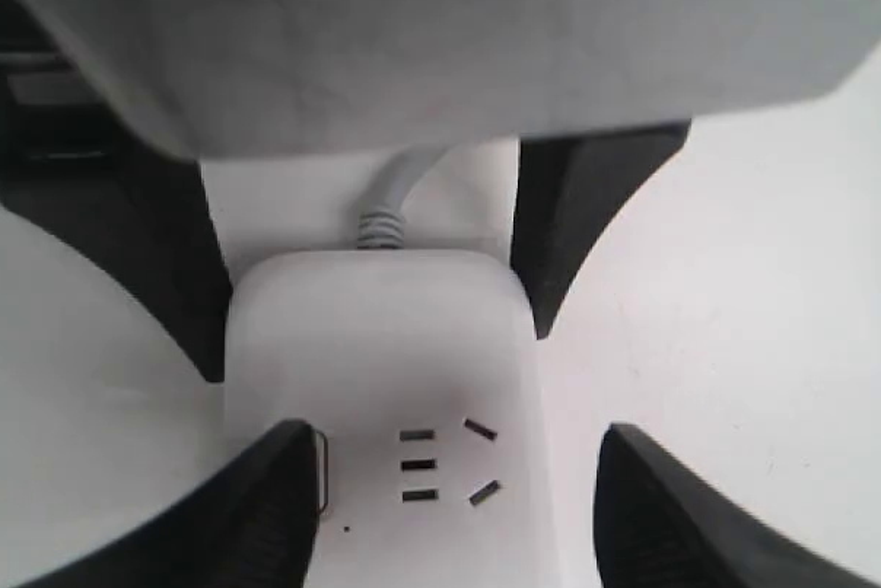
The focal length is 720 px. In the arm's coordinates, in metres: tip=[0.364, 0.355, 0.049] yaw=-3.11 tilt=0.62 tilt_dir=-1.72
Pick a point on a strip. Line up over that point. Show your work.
Strip: pixel (423, 369)
Where the gripper would land: (434, 507)
Offset right in the image ≈ -0.002 m
Offset up in the image ≈ 0.029 m
Image right, in the arm's axes = (cos(yaw), sin(yaw)) = (cos(-3.11), sin(-3.11)) = (-1.000, -0.032)
Image up, in the arm's axes = (-sin(yaw), cos(yaw)) = (0.032, -1.000)
Move = offset right × image right + offset up × image up = -0.002 × (-1.000, -0.032) + 0.029 × (0.032, -1.000) = (0.003, -0.029) m
Target = tip + move = (0.364, 0.355) + (0.003, -0.029) = (0.367, 0.326) m
Distance to move = √(0.003² + (-0.029)²) = 0.029 m
Lined up before moving (within 0.02 m)? 0.029 ≥ 0.02, so no
